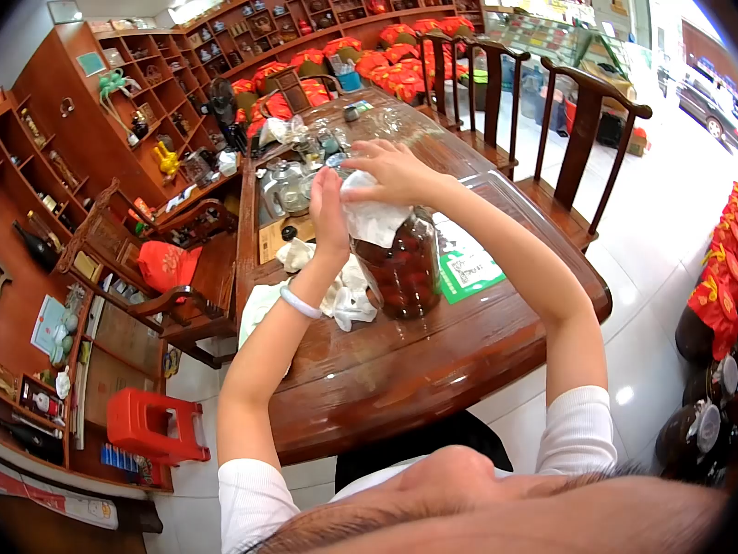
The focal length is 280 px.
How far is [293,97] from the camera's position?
1747 millimetres

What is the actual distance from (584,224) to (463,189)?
889mm

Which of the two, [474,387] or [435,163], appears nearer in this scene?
[474,387]

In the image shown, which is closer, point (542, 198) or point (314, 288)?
point (314, 288)

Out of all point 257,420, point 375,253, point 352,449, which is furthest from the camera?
point 352,449

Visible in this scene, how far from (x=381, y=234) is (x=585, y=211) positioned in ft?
3.209

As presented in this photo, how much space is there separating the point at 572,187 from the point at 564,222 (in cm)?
14.4

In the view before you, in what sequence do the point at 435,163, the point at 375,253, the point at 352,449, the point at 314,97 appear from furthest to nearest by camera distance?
the point at 314,97
the point at 435,163
the point at 352,449
the point at 375,253

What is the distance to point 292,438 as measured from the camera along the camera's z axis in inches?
18.20

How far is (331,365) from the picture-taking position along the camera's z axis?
54.3 cm

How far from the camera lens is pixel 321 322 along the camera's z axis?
60.1 centimetres

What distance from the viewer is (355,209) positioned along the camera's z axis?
364 millimetres

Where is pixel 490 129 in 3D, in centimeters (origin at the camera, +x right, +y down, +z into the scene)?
(58.8, -70.2, 113.3)

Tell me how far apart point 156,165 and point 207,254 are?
816 mm

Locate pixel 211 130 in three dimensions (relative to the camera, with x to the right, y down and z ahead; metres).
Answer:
(-1.883, -1.772, 2.697)

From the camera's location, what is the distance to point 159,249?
1.077 meters

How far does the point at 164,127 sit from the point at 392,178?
2324 mm

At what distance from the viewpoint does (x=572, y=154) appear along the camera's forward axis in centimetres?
73.8

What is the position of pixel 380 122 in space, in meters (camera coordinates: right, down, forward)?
(0.054, -0.637, 1.047)

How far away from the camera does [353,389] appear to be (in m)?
0.504

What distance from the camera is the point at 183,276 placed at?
46.03 inches

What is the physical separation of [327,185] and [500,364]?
0.419 meters

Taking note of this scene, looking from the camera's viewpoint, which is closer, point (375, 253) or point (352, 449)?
point (375, 253)
